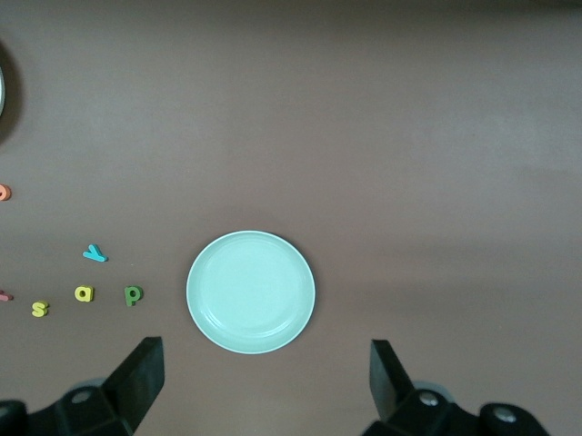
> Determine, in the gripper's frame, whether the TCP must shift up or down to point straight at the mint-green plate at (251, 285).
Down.
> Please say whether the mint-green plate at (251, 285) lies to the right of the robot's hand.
No.
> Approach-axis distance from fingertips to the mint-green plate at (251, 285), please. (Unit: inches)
15.4 inches.
